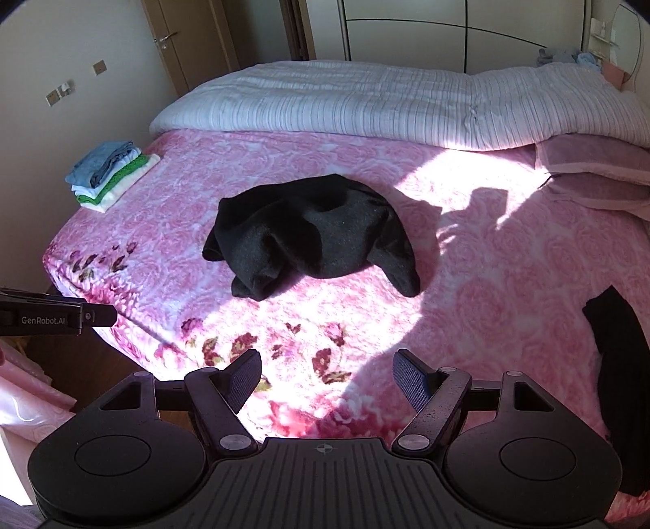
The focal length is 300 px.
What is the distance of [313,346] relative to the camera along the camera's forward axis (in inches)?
18.81

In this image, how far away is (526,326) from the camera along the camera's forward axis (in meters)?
0.444

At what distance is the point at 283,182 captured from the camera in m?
0.723

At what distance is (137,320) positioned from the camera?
55.6 centimetres

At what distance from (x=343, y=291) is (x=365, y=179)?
1.168ft

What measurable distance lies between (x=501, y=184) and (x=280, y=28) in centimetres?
343.2

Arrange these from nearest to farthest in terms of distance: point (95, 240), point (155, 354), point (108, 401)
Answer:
point (108, 401) → point (155, 354) → point (95, 240)

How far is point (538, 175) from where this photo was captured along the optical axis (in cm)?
65.3

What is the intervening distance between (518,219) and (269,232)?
56.0cm

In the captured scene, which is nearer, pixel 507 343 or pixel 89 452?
pixel 89 452

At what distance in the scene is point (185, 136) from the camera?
1087mm

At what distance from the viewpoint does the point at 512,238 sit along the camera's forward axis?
0.566 m

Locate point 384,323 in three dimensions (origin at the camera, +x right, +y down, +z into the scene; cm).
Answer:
(9.9, 6.7, 49.0)

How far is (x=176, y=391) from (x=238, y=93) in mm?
1244

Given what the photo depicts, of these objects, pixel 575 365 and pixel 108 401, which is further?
pixel 575 365

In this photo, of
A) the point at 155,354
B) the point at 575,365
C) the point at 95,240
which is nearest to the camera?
the point at 575,365

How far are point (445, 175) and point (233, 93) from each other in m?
0.885

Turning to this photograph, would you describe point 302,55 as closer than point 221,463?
No

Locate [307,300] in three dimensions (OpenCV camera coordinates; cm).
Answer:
(-3.0, 3.0, 53.2)

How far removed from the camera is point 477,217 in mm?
615

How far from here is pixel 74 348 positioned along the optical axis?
3.709ft

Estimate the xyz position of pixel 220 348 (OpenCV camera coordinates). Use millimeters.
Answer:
(-180, 114, 496)

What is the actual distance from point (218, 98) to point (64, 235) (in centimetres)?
80.2
